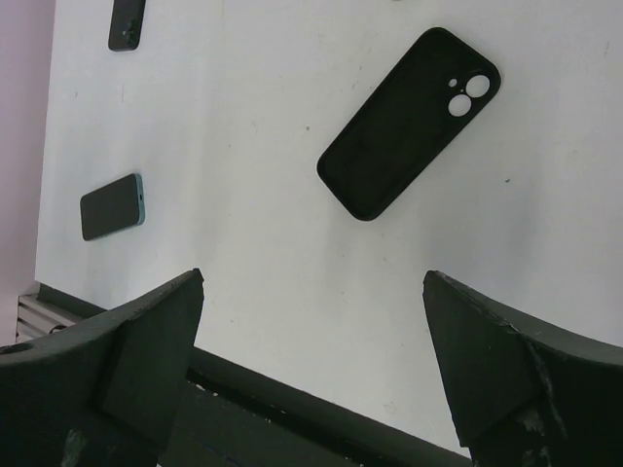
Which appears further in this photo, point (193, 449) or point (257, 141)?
point (193, 449)

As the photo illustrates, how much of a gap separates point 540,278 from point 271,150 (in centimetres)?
26.4

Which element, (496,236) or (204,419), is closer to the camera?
(496,236)

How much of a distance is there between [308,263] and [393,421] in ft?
0.499

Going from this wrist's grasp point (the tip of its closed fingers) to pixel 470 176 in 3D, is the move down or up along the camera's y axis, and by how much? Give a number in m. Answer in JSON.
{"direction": "up", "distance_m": 0.061}

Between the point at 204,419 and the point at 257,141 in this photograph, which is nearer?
the point at 257,141

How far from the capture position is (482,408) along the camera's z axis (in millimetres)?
98

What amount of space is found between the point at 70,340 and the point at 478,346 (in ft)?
0.321

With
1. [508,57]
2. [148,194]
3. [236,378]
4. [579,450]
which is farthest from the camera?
[148,194]

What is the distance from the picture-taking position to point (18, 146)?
2.225ft

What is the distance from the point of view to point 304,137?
14.31 inches

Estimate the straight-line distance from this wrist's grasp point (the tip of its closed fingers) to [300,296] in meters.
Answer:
0.216

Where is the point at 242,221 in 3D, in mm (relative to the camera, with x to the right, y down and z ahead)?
(-77, -16, 404)

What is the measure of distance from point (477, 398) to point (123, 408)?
3.51 inches

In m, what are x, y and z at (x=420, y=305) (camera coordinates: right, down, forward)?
(0.081, 0.054, 0.297)

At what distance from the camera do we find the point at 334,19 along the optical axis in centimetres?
34.8

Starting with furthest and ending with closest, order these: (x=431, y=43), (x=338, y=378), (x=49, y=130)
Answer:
(x=49, y=130)
(x=338, y=378)
(x=431, y=43)

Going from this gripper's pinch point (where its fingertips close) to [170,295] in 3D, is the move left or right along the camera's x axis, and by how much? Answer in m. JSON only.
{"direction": "left", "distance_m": 0.044}

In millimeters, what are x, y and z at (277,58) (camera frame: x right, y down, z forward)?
(-38, -180, 384)

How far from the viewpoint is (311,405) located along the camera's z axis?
35.6 centimetres

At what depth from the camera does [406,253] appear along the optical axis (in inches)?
11.98

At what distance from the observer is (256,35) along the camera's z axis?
0.401m

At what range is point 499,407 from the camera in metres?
0.088

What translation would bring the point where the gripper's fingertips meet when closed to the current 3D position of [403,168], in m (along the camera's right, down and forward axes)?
(0.071, -0.071, 0.155)

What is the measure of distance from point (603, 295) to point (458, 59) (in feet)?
0.623

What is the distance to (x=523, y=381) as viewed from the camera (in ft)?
0.257

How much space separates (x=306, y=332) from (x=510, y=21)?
0.297 m
